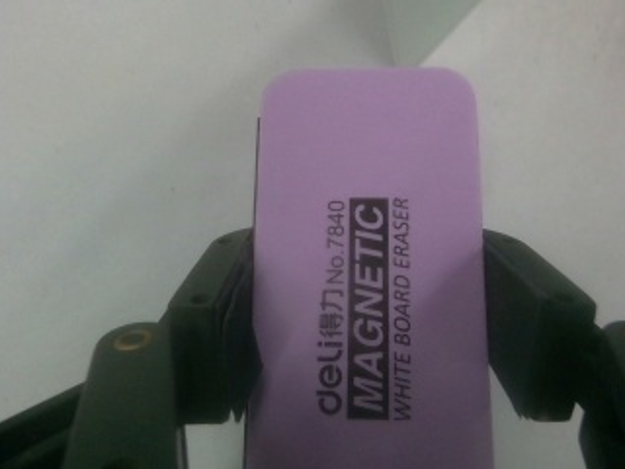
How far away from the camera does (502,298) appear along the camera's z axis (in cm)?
8.2

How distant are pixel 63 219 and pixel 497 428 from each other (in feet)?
0.56

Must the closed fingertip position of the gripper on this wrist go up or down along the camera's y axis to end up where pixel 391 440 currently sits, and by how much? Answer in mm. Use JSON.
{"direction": "down", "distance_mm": 33}

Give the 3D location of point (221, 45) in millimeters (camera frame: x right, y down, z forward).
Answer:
(-39, -82, 185)

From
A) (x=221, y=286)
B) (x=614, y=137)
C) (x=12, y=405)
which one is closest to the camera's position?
(x=221, y=286)

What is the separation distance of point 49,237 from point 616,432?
17.4cm

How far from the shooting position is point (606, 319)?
0.474 ft

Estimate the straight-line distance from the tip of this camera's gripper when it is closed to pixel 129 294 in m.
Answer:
0.09

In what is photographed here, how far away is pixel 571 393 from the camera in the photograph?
0.237 ft

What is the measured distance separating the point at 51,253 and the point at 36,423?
0.359 feet

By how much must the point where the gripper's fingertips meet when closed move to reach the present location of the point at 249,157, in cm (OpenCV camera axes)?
(-3.7, -3.8, 5.4)

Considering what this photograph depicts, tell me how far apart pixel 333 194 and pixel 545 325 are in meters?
0.05

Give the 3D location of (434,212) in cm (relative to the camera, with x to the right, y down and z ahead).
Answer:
(2.6, -0.5, 9.0)

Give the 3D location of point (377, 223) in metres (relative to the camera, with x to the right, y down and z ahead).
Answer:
(0.014, -0.002, 0.090)

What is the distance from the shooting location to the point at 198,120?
17.3 centimetres

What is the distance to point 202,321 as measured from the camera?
0.231ft

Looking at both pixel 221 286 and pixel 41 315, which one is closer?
pixel 221 286

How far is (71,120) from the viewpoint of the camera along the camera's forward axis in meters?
0.17

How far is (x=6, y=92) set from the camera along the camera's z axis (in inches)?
7.05

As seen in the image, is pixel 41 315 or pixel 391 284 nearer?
pixel 391 284

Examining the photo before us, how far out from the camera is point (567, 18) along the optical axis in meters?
0.19

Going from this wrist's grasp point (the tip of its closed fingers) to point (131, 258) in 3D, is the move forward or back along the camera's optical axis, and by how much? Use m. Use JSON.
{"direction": "forward", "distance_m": 0.041}

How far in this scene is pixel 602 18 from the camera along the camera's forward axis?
0.18 meters

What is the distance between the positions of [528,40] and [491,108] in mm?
41

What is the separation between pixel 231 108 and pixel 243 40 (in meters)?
0.04

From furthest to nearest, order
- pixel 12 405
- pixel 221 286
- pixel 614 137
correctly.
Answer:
pixel 614 137 > pixel 12 405 > pixel 221 286
